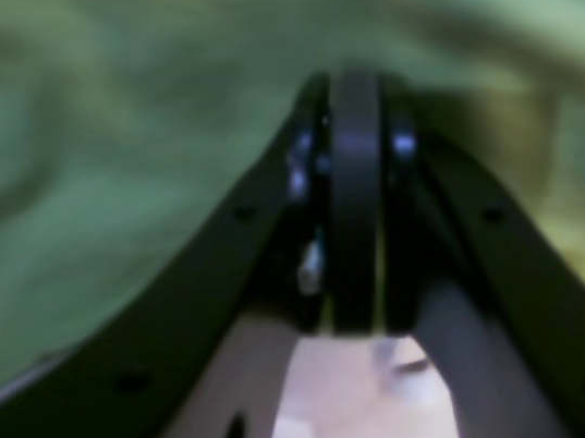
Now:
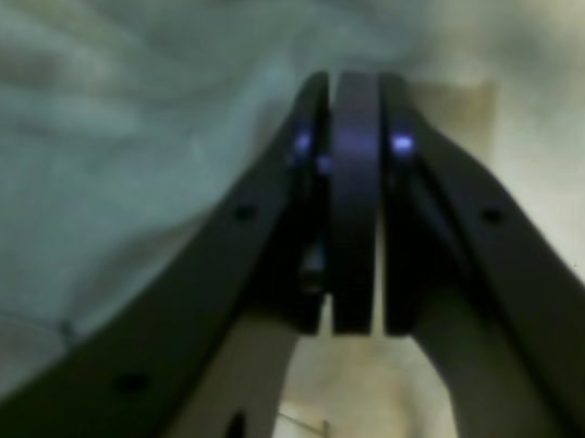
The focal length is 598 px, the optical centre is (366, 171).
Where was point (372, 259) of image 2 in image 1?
on the gripper
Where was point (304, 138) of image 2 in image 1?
on the gripper
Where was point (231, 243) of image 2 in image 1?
on the gripper
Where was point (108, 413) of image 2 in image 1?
on the gripper
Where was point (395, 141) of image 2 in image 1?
on the gripper
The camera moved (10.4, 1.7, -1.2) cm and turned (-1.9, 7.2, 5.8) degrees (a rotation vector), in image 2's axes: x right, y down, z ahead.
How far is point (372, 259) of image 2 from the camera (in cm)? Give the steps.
Same point in image 1: it moves with the camera, so can't triangulate
Estimated depth ≈ 9.2 cm
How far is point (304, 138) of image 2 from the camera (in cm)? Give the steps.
Same point in image 1: it moves with the camera, so can't triangulate
Estimated depth ≈ 9.5 cm
